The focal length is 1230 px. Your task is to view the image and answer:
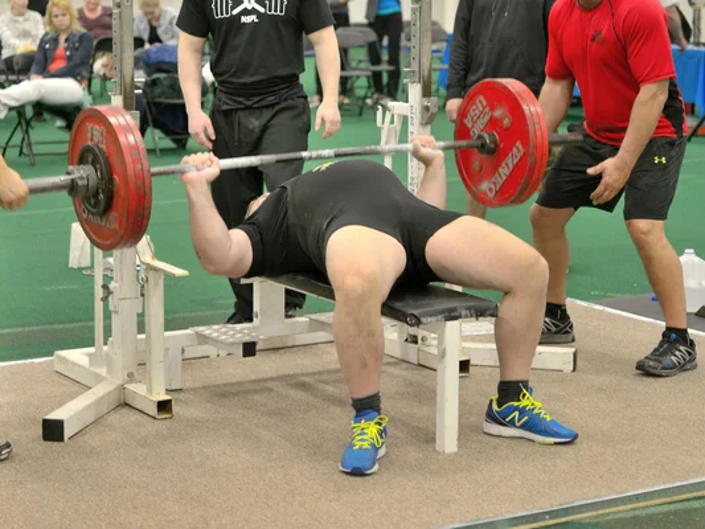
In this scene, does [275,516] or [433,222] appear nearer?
[275,516]

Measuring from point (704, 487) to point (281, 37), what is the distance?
2.08 meters

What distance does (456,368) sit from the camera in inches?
131

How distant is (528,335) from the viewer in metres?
3.41

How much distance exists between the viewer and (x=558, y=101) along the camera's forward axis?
4.28m

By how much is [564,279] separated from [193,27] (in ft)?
5.20

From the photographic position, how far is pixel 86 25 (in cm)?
1219

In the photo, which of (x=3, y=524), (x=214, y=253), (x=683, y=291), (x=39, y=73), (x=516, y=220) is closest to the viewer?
(x=3, y=524)

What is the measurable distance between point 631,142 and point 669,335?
2.25ft

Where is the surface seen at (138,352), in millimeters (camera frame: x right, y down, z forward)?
(-712, 292, 4066)

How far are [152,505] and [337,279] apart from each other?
748mm

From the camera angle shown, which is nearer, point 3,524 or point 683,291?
point 3,524

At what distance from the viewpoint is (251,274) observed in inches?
142

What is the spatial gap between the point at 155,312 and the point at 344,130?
6740 mm

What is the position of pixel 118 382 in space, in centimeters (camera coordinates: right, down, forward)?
(-72, 37, 379)

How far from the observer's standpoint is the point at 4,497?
3.00 meters

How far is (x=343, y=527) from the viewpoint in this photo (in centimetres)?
281

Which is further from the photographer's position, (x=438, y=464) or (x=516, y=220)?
(x=516, y=220)

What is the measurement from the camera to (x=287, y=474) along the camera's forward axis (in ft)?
10.4

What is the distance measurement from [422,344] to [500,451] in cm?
102

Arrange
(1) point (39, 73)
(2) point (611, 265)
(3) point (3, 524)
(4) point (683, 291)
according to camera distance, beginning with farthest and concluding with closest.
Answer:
(1) point (39, 73) → (2) point (611, 265) → (4) point (683, 291) → (3) point (3, 524)

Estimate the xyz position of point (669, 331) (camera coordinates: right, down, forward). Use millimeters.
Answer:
(1065, 224, 4130)

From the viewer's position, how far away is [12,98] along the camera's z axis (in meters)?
8.52
